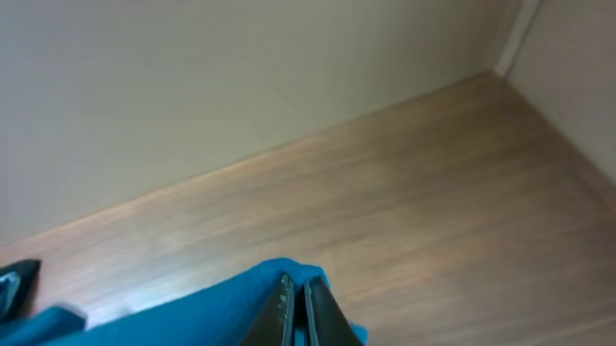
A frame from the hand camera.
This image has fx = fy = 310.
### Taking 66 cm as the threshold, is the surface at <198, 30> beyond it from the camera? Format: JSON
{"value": false}

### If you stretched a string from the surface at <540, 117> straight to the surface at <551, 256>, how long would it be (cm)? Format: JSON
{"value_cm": 29.3}

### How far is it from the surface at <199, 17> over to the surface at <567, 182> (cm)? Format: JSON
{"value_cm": 66.8}

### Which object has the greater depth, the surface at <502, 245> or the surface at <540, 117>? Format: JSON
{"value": "surface at <540, 117>"}

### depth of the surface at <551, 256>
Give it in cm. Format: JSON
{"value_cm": 48.2}

